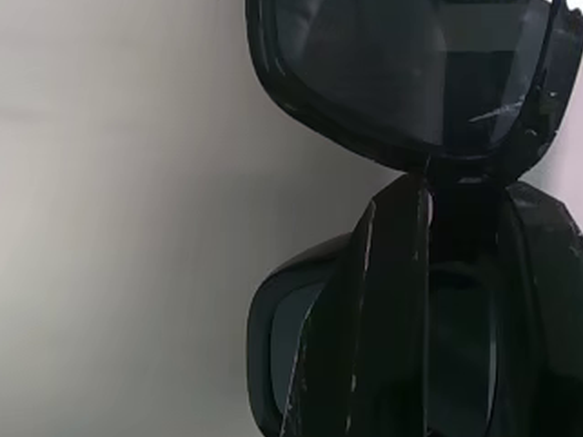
The distance from the camera to pixel (329, 341) comes out to 4 in.
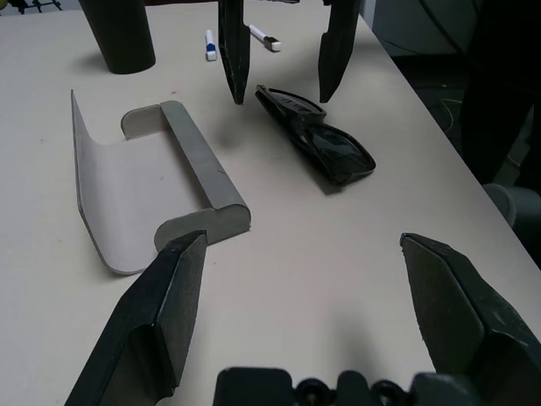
The distance from the camera to pixel (495, 374) comes out to 3 in.
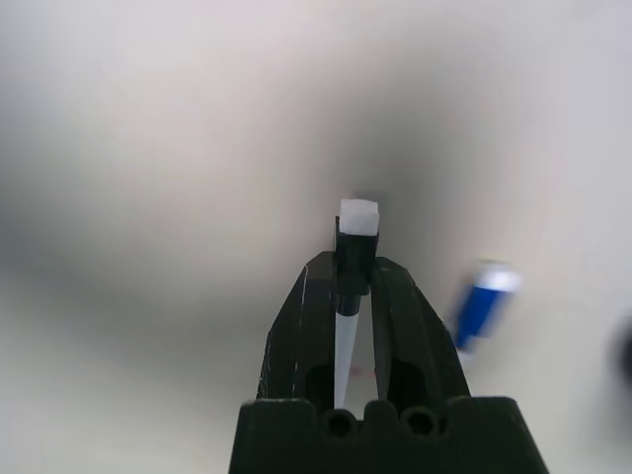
The distance from the camera to pixel (452, 395) comes out to 3 in.
